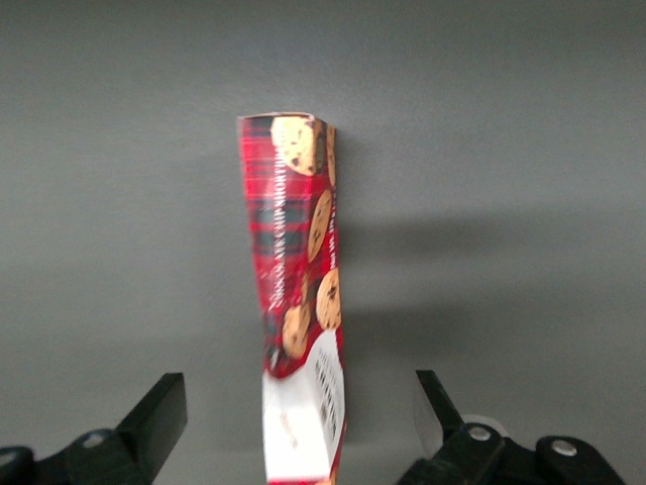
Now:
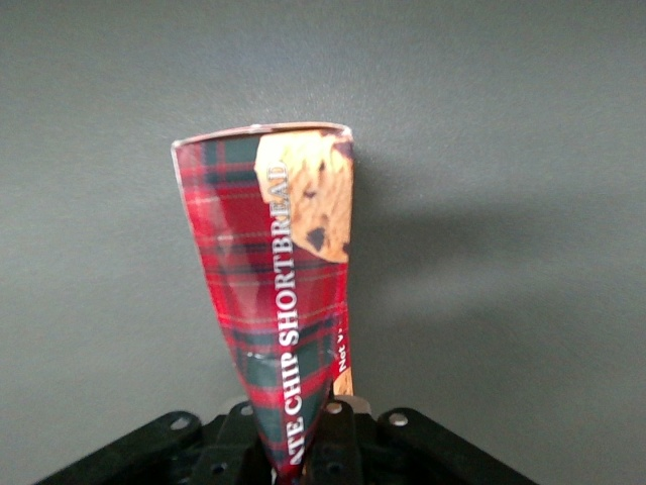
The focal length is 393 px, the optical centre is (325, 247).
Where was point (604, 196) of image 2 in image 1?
[504, 173]
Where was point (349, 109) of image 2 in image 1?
[347, 103]
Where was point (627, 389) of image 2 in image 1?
[510, 300]
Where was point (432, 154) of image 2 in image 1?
[397, 136]
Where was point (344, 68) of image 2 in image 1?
[345, 75]
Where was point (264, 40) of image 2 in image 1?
[295, 52]
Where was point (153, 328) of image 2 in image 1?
[203, 239]
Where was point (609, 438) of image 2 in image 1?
[496, 332]
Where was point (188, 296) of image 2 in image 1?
[229, 218]
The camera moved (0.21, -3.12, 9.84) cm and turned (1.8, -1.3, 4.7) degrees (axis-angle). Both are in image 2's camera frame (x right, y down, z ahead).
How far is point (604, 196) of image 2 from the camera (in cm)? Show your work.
In image 1: (504, 173)
Lens distortion: small
With the camera's turn undone = (504, 173) rotated by (-1.8, 1.3, -4.7) degrees = (508, 170)
Shift in x = 508 − 604 = -96 px
Pixels from centre = 508 − 325 = 183 px
Depth = (focal length × move right − pixels from centre × move ahead) ÷ shift = (393 × 0.21 − 183 × 9.84) ÷ (-96) = (82.53 − 1800.72) ÷ (-96) = -1718.19 ÷ (-96) = 17.9 cm
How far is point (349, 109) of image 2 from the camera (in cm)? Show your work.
In image 1: (347, 103)
Lens distortion: small
With the camera's turn undone = (347, 103) rotated by (-1.8, 1.3, -4.7) degrees = (344, 115)
Shift in y = 115 − 109 = 6 px, too small to triangulate
Estimated depth ≈ 17.8 cm
